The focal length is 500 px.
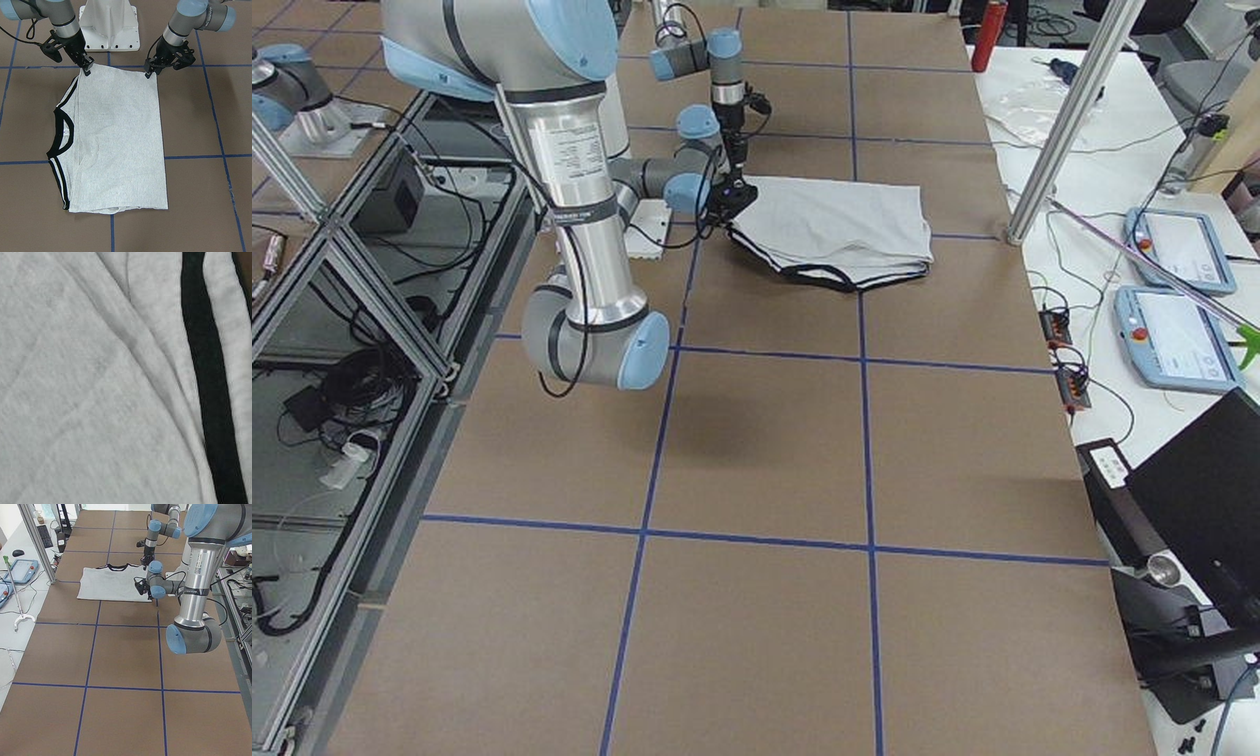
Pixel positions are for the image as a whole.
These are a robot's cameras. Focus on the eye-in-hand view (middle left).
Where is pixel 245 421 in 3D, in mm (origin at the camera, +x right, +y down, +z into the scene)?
(48, 18, 196)

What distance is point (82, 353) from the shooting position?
233mm

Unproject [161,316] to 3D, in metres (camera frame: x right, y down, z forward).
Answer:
(0.016, -0.027, 0.218)

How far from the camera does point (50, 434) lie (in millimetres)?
240

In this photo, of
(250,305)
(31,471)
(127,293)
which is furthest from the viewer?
(31,471)

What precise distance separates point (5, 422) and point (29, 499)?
0.038 m

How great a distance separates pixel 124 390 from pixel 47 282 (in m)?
0.063

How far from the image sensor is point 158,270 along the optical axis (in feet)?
0.715

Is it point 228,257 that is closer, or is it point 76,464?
point 228,257

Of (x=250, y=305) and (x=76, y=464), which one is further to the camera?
(x=76, y=464)

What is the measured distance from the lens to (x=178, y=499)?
20.9 centimetres

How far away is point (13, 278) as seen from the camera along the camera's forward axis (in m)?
0.245

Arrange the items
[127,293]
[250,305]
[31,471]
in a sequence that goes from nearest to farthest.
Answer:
[250,305], [127,293], [31,471]

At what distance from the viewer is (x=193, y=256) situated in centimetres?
20.8

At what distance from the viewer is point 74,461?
235 mm

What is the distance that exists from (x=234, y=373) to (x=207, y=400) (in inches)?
0.64

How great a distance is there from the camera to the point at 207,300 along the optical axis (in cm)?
20.6

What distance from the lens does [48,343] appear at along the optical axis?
239 mm

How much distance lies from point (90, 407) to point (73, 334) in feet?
0.115

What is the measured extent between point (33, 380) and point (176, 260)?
0.289 ft

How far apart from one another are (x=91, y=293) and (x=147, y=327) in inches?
1.24

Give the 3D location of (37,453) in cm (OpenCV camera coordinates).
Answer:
(-4.1, 3.6, 24.3)

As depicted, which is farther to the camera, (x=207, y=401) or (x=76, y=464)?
(x=76, y=464)
